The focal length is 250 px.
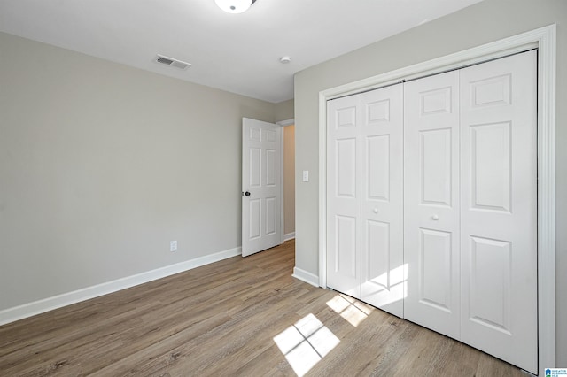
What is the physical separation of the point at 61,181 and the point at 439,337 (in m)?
3.64

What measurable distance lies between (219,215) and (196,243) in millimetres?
515

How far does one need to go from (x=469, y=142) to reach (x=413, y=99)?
56cm

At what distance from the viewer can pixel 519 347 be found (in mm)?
1620

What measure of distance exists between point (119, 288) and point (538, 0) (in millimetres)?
4317

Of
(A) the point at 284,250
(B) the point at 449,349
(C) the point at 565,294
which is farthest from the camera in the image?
(A) the point at 284,250

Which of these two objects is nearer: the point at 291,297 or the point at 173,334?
the point at 173,334

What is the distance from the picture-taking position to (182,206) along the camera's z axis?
3312 millimetres

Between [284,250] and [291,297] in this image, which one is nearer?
[291,297]

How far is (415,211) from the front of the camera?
6.86ft

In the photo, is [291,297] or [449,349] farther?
[291,297]

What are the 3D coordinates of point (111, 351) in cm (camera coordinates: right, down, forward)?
(-126, 120, 181)

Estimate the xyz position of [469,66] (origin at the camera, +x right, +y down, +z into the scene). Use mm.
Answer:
(1359, -892, 1810)

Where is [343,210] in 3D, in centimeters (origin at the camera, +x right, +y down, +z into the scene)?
(63, 23, 260)

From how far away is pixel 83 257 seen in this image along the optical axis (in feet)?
8.38

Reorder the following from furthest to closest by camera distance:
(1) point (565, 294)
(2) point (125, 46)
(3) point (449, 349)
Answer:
(2) point (125, 46) > (3) point (449, 349) > (1) point (565, 294)

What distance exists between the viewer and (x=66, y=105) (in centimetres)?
243

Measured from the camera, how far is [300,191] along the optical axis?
301cm

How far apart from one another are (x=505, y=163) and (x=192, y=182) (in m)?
3.25

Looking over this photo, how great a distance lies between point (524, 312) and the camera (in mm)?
1613

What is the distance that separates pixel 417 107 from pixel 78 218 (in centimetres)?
338

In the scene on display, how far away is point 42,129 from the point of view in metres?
2.31

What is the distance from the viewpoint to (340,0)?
5.75 ft
